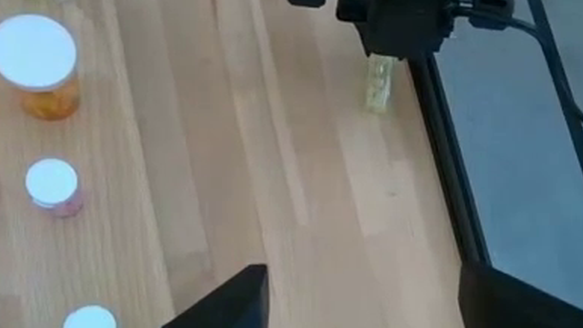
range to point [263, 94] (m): 0.46
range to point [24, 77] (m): 0.29
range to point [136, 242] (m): 0.35
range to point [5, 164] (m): 0.34
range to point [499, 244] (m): 1.45
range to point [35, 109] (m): 0.34
